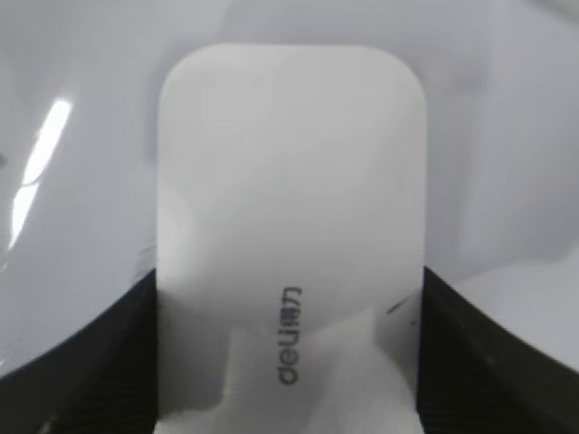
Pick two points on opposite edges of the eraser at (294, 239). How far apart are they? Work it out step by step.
Actual size ≈ 6.0 cm
Edge pixels: (157, 238), (423, 241)
Size in the image = √((423 - 157)² + (241 - 238)²) = 266 px
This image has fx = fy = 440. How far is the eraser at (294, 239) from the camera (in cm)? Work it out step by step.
Depth = focal length × actual size / size in the image = 440 × 6.0 / 266 = 9.9 cm
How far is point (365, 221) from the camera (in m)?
0.100
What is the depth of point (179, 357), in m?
0.100
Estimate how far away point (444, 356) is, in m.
0.089
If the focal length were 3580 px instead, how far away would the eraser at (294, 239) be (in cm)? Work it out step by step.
Depth = focal length × actual size / size in the image = 3580 × 6.0 / 266 = 80.8 cm
